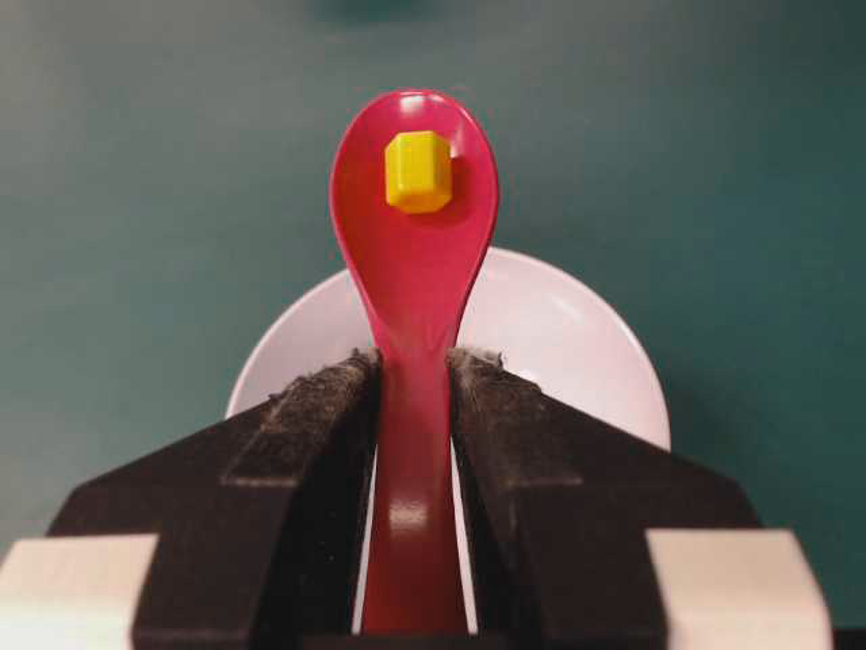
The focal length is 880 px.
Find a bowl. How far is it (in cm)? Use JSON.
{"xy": [568, 332], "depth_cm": 33.5}
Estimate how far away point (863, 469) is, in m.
0.344
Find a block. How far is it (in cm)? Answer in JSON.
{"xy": [420, 172], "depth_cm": 14.8}
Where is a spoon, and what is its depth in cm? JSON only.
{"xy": [414, 257], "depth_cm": 15.2}
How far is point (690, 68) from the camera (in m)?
0.454
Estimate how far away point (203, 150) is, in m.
0.456
